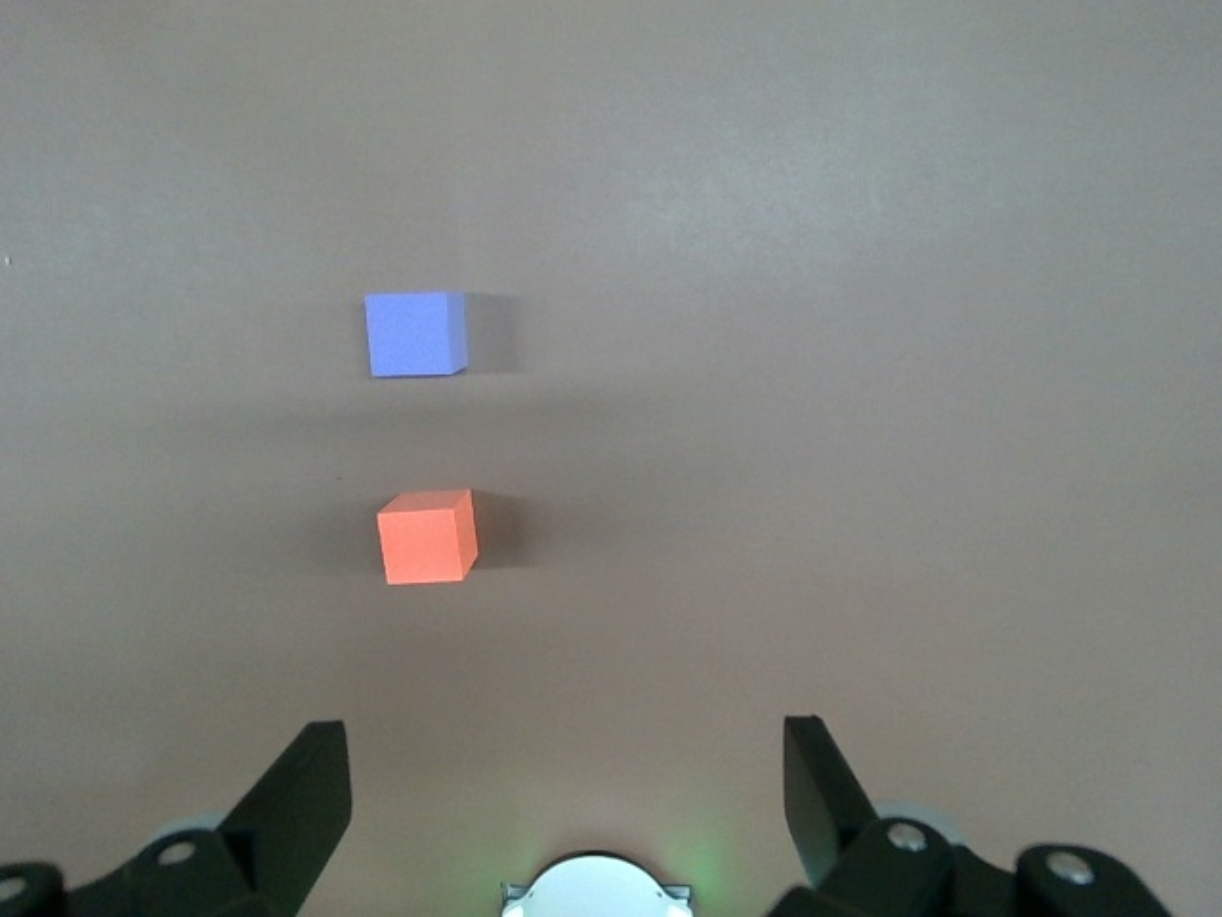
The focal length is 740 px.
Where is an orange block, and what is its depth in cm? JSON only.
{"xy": [426, 530], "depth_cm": 58.0}
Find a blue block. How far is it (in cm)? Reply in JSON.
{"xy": [417, 329], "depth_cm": 54.0}
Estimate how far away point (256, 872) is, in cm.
11.3
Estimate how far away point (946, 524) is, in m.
0.630
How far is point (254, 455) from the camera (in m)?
0.634
